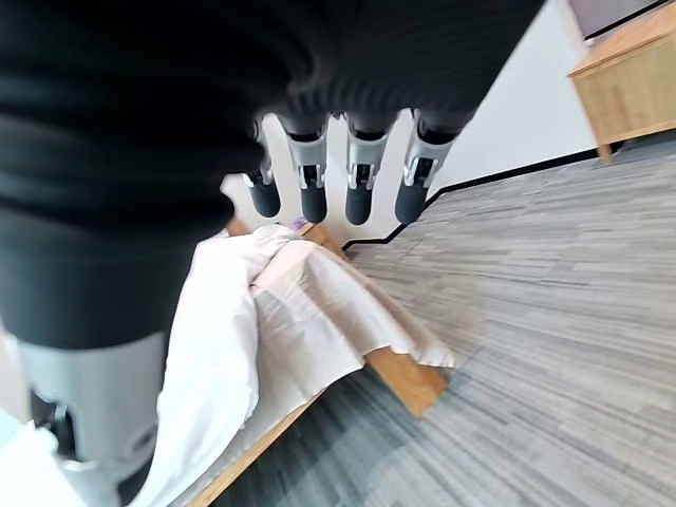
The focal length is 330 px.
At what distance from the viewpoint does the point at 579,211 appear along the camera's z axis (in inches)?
44.03

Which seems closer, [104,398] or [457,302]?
[104,398]

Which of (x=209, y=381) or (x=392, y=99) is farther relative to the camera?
(x=209, y=381)

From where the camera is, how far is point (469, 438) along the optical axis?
0.728 m

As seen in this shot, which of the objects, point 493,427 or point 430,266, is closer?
point 493,427

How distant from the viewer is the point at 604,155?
124.9cm

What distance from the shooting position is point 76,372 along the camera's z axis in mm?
61

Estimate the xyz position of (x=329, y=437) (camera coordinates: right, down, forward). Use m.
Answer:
(0.021, 0.498, 0.990)

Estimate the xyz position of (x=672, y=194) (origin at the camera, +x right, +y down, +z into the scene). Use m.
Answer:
(0.976, -0.208, 0.917)

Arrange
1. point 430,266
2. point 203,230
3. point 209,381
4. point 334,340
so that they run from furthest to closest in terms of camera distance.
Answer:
point 430,266 → point 334,340 → point 209,381 → point 203,230

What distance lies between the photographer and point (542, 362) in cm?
76.7

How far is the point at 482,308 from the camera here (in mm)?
1032

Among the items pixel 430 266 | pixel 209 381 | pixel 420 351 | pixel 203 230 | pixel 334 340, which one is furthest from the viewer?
pixel 430 266

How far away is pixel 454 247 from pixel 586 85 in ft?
2.351

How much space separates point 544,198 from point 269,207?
4.827 ft

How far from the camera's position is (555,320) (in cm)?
83.8

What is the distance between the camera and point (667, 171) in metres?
0.996

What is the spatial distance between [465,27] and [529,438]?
31.31 inches

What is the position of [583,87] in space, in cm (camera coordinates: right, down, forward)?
(92.9, -64.8, 118.0)

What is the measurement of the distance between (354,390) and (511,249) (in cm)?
73.8

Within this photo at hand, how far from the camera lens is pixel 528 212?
130.4 centimetres
